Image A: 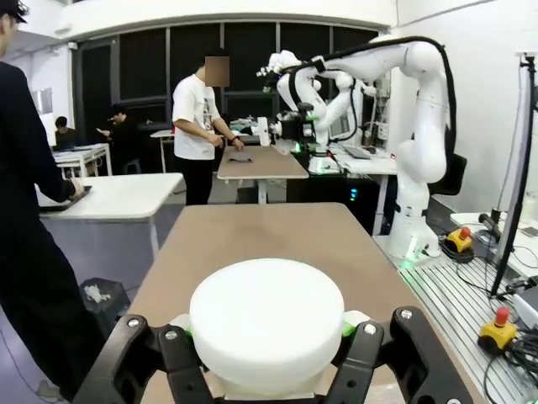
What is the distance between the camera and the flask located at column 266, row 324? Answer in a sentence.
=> It's roughly 0.1 metres from the lens.
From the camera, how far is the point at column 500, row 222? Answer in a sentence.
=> The point at column 500, row 222 sits about 1.1 metres away.
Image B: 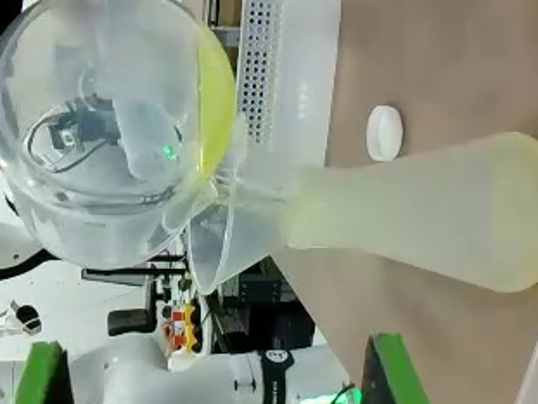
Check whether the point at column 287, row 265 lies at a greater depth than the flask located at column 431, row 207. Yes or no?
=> yes
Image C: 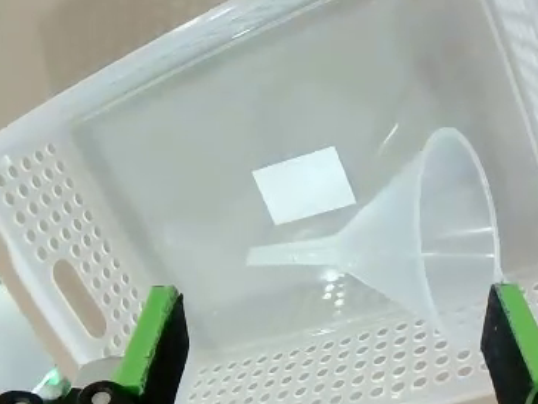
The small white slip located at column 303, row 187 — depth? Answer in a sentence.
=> It's about 0.3 metres away.
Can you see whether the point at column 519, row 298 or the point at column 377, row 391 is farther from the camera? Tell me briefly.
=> Probably the point at column 377, row 391.
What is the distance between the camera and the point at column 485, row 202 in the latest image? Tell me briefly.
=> Depth: 0.3 metres.
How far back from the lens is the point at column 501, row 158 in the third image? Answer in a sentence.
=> It's roughly 0.3 metres from the lens.
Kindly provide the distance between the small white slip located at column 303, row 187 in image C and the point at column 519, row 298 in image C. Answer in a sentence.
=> It comes to 0.2 metres.
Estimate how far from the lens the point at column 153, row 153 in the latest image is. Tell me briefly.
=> Close to 0.3 metres.
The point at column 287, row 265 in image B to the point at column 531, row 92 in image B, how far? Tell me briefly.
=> Estimated: 0.6 metres.
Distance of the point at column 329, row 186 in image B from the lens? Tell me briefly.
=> Looks like 0.3 metres.
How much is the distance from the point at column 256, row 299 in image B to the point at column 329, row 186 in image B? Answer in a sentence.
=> It's about 1.9 metres.
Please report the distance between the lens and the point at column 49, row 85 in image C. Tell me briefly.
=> 0.3 metres from the camera.
